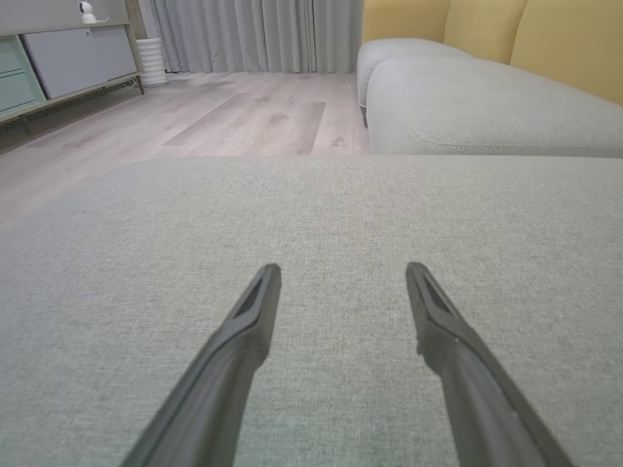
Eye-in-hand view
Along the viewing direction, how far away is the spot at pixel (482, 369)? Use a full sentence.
The camera's distance to the spot at pixel (482, 369) comes out to 62 millimeters.

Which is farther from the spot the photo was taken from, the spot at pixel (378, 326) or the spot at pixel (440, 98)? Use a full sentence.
Between the spot at pixel (440, 98) and the spot at pixel (378, 326), the one that lies farther from the camera is the spot at pixel (440, 98).

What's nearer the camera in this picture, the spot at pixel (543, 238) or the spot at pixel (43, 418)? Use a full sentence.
For the spot at pixel (543, 238) versus the spot at pixel (43, 418), closer to the camera is the spot at pixel (43, 418).

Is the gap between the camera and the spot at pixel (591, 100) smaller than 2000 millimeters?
yes

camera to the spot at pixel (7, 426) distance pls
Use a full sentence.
As far as I can tell, the spot at pixel (7, 426) is 140 millimeters from the camera.

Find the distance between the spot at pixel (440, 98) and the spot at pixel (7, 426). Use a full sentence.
The distance from the spot at pixel (440, 98) to the spot at pixel (7, 426) is 775 millimeters.

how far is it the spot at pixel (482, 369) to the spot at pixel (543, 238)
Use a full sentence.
The 3D distance between the spot at pixel (482, 369) and the spot at pixel (543, 238) comes to 188 millimeters.

